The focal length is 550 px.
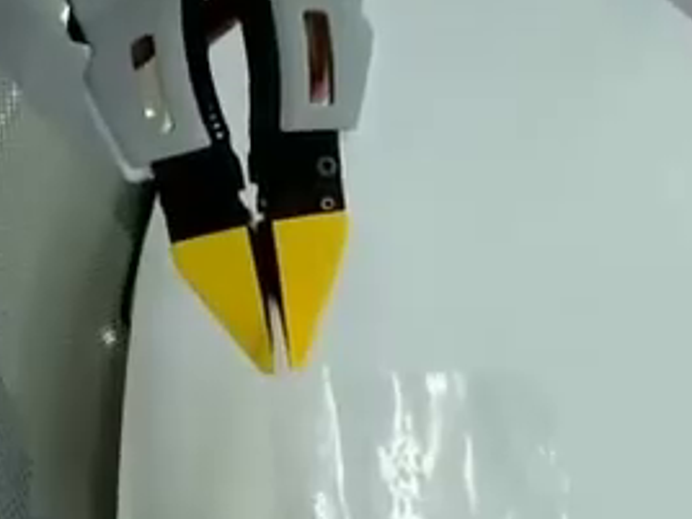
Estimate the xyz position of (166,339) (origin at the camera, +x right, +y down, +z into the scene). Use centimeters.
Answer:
(-8.5, 3.6, 24.7)

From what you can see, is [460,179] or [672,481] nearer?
[672,481]

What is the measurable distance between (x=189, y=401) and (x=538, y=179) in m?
0.31

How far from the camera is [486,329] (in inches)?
11.69

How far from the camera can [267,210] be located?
0.15 m

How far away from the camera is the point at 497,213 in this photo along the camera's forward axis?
1.197 ft

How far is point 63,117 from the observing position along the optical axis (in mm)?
267

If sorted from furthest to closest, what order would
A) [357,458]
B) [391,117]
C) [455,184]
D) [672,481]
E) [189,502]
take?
[391,117] → [455,184] → [672,481] → [357,458] → [189,502]

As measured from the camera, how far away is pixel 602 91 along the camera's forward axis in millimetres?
571

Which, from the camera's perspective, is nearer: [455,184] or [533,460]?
[533,460]

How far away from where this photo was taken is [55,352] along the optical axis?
8.71 inches

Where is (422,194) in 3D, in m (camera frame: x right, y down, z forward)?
(0.050, -0.043, 0.356)

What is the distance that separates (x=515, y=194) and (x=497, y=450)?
0.20 m

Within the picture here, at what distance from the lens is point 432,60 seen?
49.2 cm

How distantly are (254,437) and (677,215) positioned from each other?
0.43m

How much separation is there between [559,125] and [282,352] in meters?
0.42

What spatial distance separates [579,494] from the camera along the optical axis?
24.4 centimetres

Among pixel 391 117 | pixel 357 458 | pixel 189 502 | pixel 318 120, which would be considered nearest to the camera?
pixel 318 120

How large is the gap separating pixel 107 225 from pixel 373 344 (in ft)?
0.52

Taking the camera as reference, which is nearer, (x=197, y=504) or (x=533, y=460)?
(x=197, y=504)

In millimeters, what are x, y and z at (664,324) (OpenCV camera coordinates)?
(230, 35, 343)

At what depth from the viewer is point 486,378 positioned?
0.28 m

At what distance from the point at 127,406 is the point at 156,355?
2.9 cm
